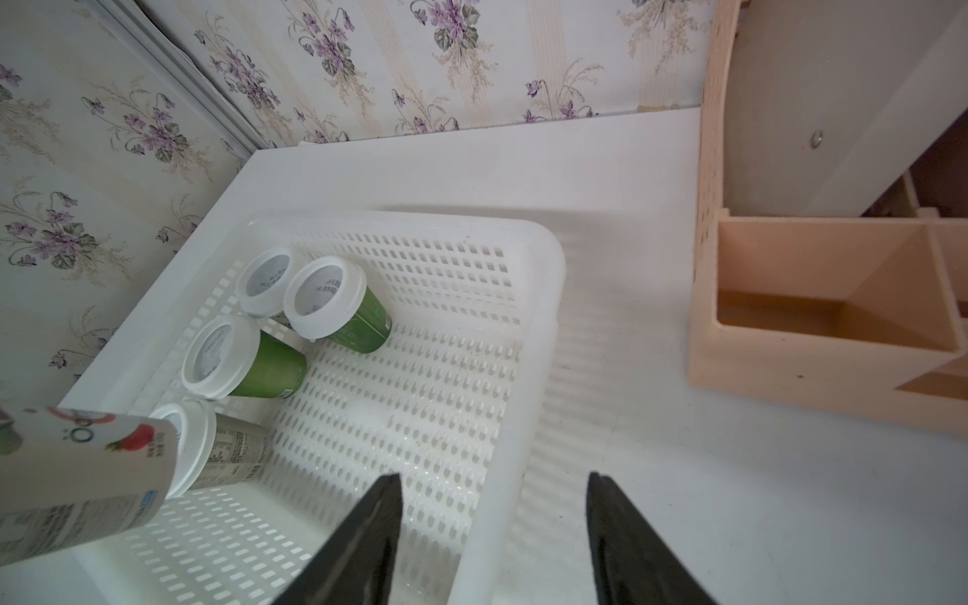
**Tell me which way, left or right, the TCP should go for the white perforated basket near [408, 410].**
Left.

**Lateral offset, tool tip to the yogurt cup near [240, 362]? (Unit: millimeters) Roughly is fine.**
Left by 210 mm.

**In the direction the fingers point, how far is the yogurt cup near [240, 362] ahead of the jaws? (Unit: millimeters) Roughly is fine.**
170 mm.

**By how much should the gripper move forward to bring its tips level with the white perforated basket? (Unit: millimeters) Roughly is fine.**
164 mm.

